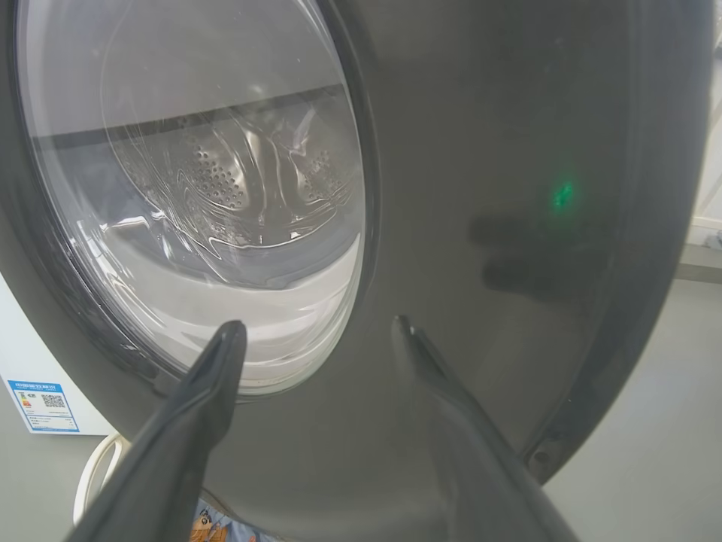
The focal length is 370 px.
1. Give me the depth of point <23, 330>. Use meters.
roughly 0.379 m
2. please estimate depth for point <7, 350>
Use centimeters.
roughly 39.0 cm
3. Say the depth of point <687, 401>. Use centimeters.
roughly 85.9 cm
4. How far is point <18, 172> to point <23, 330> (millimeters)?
roughly 206 mm
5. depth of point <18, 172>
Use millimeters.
roughly 276 mm
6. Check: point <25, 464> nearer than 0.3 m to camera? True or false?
false
